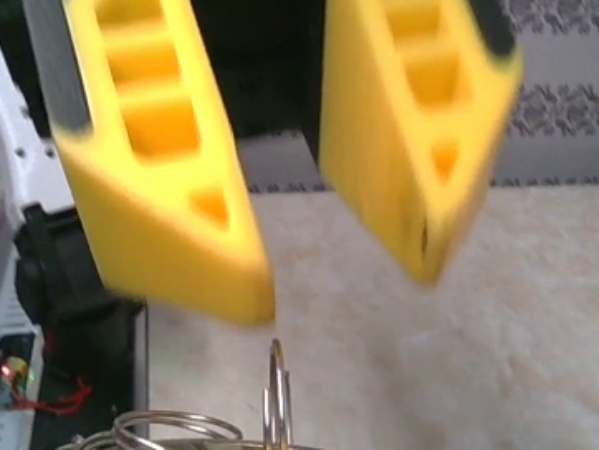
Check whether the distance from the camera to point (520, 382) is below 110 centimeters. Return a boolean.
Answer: true
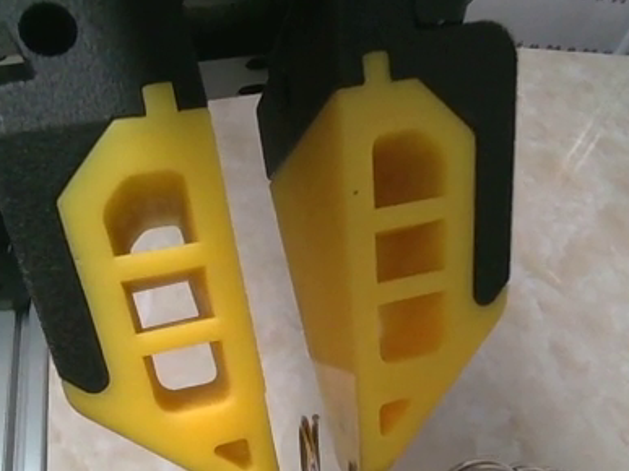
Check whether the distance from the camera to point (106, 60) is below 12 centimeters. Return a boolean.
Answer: true
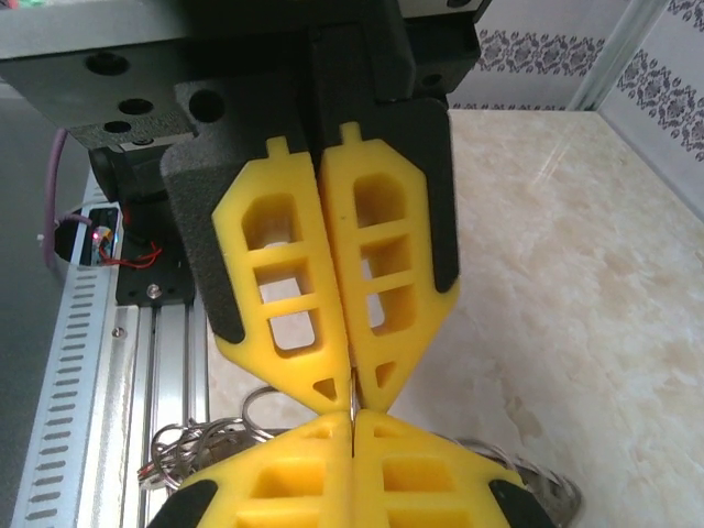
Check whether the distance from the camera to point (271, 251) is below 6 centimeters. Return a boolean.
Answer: false
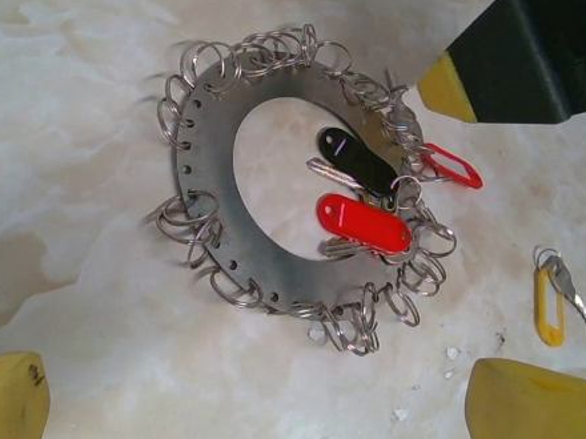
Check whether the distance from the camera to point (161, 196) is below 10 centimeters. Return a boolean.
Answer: false
